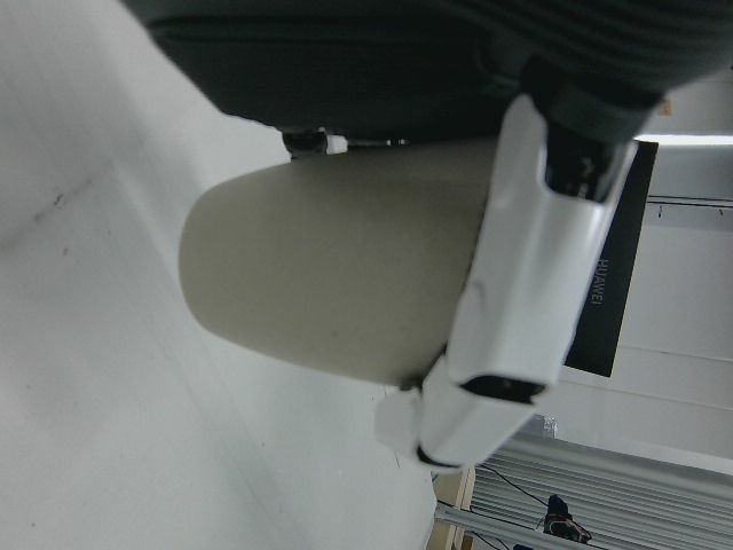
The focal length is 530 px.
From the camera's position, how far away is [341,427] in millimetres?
646

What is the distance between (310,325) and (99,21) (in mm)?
238

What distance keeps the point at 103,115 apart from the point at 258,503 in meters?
0.35

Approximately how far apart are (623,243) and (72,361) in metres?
0.84

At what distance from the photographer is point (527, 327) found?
8.1cm

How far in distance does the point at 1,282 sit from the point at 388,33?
0.24m

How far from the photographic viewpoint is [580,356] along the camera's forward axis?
1.06 meters

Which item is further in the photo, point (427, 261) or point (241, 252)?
point (241, 252)

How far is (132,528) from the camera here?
32.5 centimetres

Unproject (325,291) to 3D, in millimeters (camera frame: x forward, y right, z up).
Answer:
(120, -10, -4)

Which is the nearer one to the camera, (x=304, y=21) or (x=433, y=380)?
(x=304, y=21)

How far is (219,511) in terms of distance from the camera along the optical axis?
0.41 m

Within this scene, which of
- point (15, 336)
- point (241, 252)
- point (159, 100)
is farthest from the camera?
point (159, 100)

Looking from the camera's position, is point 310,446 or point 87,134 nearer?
point 87,134

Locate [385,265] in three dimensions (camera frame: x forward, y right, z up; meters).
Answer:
(0.112, 0.004, 0.002)

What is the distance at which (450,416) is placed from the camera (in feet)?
0.31

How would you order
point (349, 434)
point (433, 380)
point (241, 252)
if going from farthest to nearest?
point (349, 434) → point (241, 252) → point (433, 380)

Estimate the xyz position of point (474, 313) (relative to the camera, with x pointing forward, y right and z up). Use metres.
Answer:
(0.085, 0.017, -0.007)

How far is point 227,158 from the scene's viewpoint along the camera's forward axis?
37.5cm

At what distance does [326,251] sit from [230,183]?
0.147 ft

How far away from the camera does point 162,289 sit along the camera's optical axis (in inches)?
12.90

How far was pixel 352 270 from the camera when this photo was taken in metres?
0.12

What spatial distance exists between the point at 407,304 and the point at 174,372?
28.4cm
